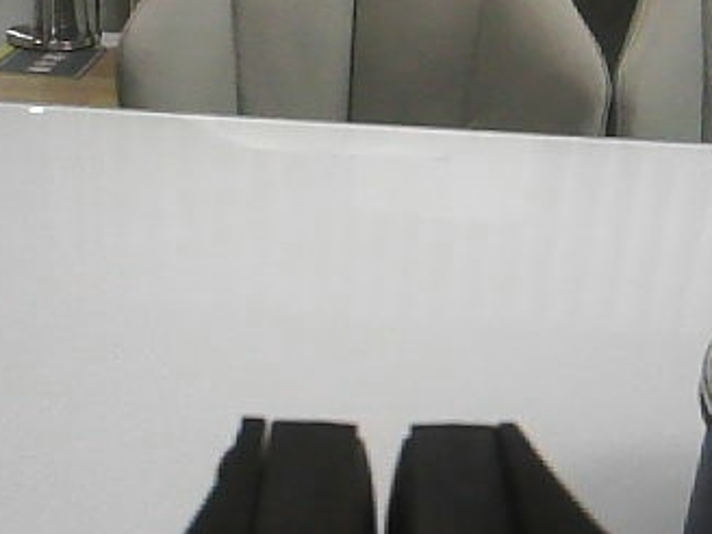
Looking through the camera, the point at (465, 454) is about 106 mm away.
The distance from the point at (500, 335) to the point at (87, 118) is 424 mm.
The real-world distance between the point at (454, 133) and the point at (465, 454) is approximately 772 mm.
